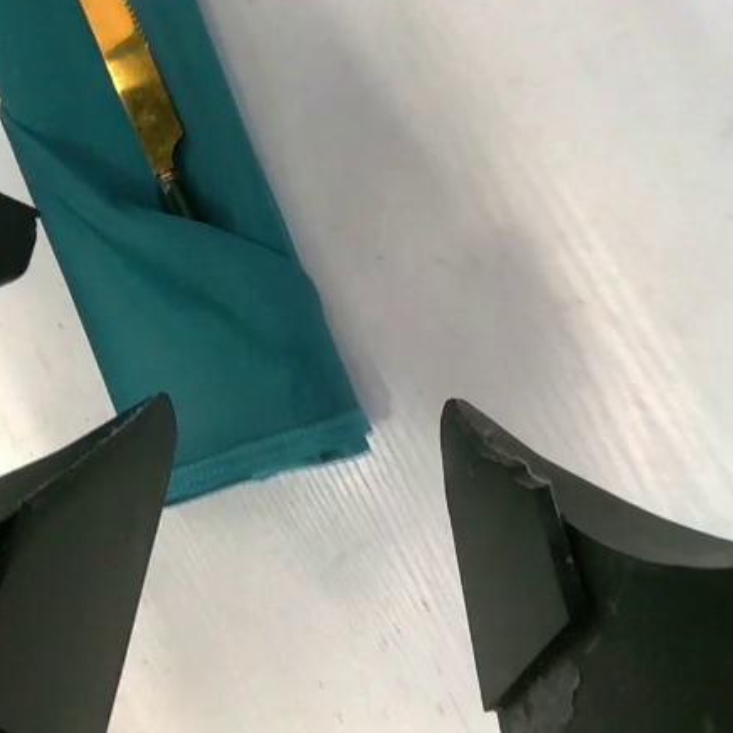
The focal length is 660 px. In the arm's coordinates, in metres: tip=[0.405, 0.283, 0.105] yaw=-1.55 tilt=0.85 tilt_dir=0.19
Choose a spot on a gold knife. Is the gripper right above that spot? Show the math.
Gold knife: at (115, 22)
Spot straight below the gripper: (351, 380)
Gap right in the image ~ -0.082 m
Gap up in the image ~ 0.119 m
Image right, in the arm's axes = (cos(yaw), sin(yaw)) = (cos(-1.55), sin(-1.55)) = (0.021, -1.000)
Image up, in the arm's axes = (-sin(yaw), cos(yaw)) = (1.000, 0.021)
Move = gap right * image right + gap up * image up = -0.082 * (0.021, -1.000) + 0.119 * (1.000, 0.021) = (0.117, 0.084) m
Goal = tip + move = (0.405, 0.283) + (0.117, 0.084) = (0.522, 0.367) m
Length of the move = sqrt(0.117**2 + 0.084**2) = 0.144 m
Lined up (within 0.02 m)? 0.144 >= 0.02, so no
